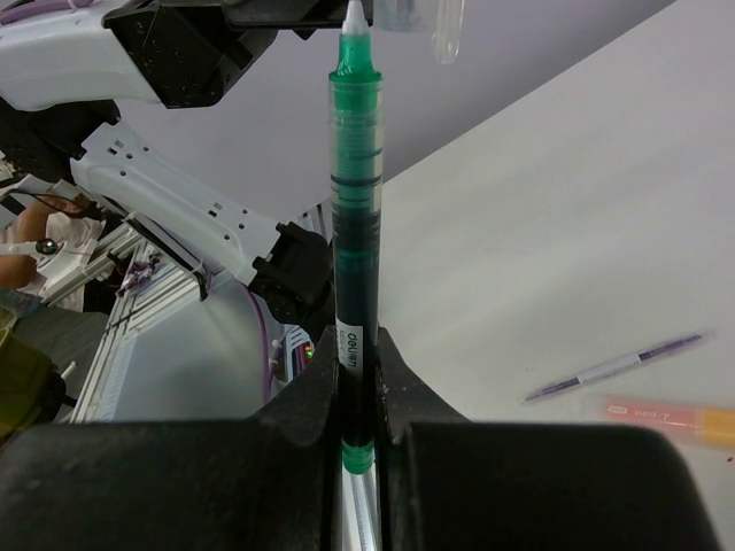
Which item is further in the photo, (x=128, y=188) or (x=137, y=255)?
(x=137, y=255)

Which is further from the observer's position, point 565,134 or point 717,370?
point 565,134

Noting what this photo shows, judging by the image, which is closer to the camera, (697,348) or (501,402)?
(697,348)

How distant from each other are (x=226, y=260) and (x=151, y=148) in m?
0.128

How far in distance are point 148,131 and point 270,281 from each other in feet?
1.256

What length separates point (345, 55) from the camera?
0.071 m

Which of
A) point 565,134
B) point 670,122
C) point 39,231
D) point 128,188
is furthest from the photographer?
point 39,231

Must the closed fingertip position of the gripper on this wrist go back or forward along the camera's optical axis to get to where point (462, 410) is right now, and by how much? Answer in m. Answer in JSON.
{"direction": "forward", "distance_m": 0.255}

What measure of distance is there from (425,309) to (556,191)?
0.667ft

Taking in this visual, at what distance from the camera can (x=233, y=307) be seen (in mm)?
727

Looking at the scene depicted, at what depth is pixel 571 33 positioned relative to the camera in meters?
0.676

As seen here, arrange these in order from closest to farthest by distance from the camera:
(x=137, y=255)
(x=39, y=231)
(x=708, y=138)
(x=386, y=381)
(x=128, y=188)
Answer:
(x=386, y=381)
(x=128, y=188)
(x=708, y=138)
(x=137, y=255)
(x=39, y=231)

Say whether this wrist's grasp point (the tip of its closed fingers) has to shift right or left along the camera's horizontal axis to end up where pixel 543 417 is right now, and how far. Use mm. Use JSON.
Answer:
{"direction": "right", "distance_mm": 146}

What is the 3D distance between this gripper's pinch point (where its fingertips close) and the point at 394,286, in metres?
0.408

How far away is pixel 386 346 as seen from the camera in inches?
4.92

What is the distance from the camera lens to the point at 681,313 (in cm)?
35.5

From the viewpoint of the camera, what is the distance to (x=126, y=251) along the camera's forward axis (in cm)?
118.4

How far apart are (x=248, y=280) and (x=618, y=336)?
0.340 meters

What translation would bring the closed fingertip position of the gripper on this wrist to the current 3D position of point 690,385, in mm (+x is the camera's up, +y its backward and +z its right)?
(-58, -172, 237)

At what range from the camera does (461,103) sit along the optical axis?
717mm

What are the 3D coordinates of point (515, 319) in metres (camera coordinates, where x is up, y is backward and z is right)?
(-0.042, -0.434, 0.145)

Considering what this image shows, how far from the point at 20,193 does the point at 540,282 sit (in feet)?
2.324

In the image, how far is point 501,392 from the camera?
0.395 m

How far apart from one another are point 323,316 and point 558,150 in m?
0.353

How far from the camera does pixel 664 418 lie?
30.8 centimetres

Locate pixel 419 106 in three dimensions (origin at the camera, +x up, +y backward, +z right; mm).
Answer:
(270, -708, 86)

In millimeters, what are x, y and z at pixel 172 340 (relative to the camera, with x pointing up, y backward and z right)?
(-109, -761, -328)
